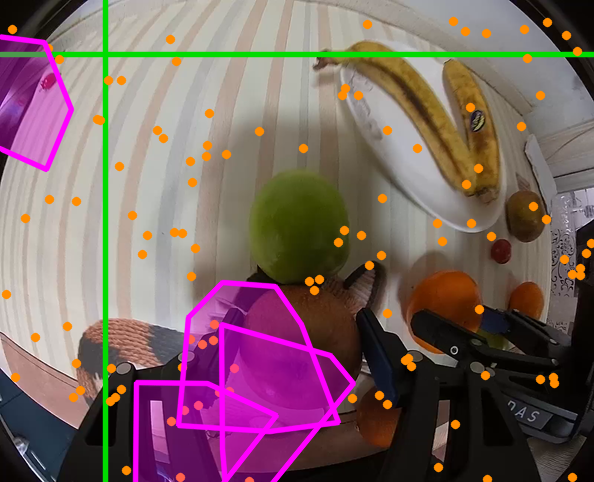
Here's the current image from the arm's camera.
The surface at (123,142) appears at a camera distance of 12 cm.
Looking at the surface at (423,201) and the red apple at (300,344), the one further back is the surface at (423,201).
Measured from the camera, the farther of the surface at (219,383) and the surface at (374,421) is the surface at (374,421).
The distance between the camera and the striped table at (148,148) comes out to 13 cm.
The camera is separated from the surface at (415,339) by 13 cm.
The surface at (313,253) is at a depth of 10 cm.
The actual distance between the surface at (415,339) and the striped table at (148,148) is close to 23 cm.
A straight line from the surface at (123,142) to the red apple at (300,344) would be 19 cm long.
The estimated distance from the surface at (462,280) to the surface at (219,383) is 15 cm.
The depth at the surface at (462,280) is 12 cm.
